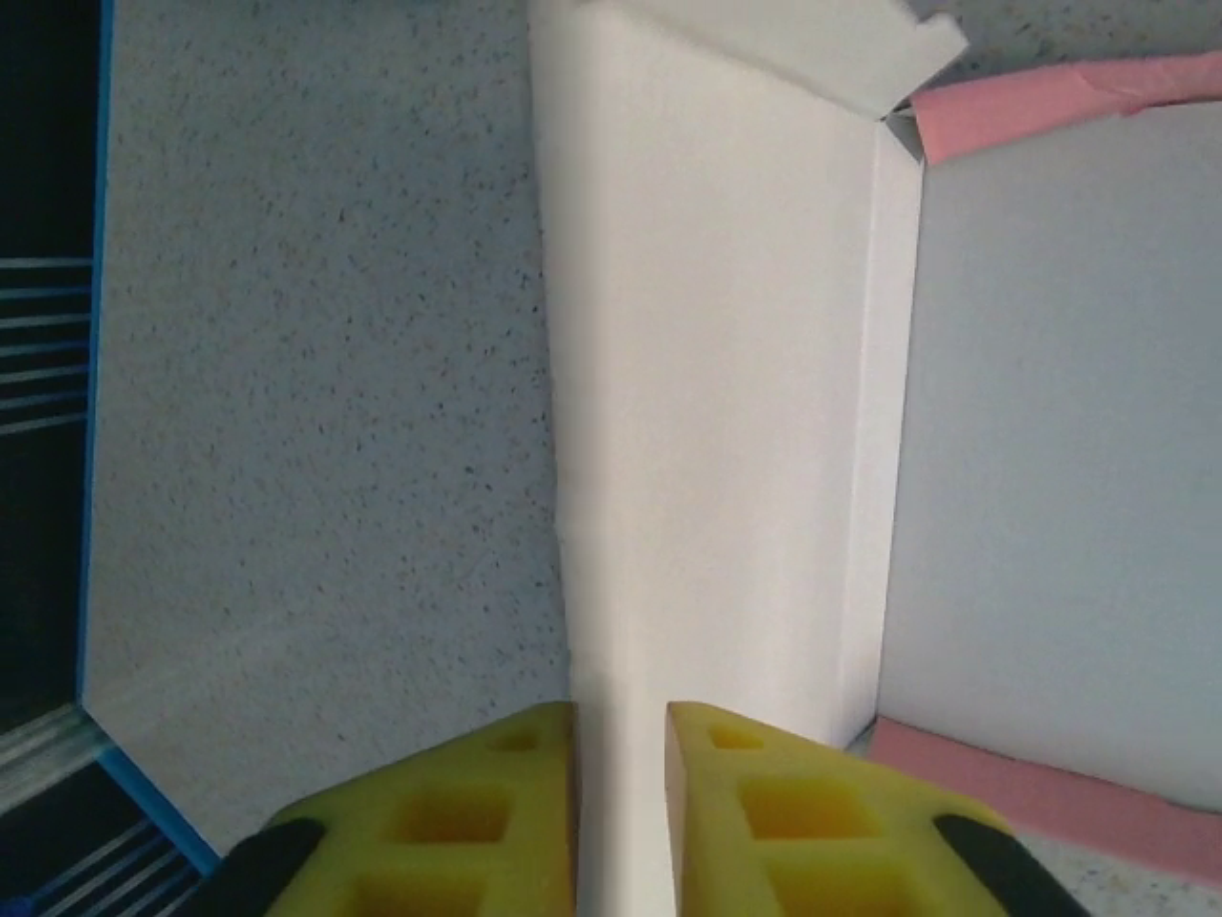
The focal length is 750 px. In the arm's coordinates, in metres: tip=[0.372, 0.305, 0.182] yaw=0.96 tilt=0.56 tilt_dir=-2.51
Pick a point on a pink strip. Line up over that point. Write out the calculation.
Pink strip: pixel (1104, 816)
Where the gripper would land: (893, 451)
Offset right in the picture ≈ 0.069 m
Offset up in the picture ≈ -0.101 m
Picture right, in the arm's axes = (cos(yaw), sin(yaw)) = (cos(0.96), sin(0.96)) = (0.574, 0.819)
Picture up, in the arm's axes = (-sin(yaw), cos(yaw)) = (-0.819, 0.574)
Move = offset right × picture right + offset up × picture up = 0.069 × (0.574, 0.819) + (-0.101) × (-0.819, 0.574) = (0.122, -0.001) m
Target = tip + move = (0.372, 0.305) + (0.122, -0.001) = (0.494, 0.304) m
Distance to move = √(0.122² + (-0.001)²) = 0.122 m
Lined up already (within 0.02 m)? 0.122 ≥ 0.02, so no
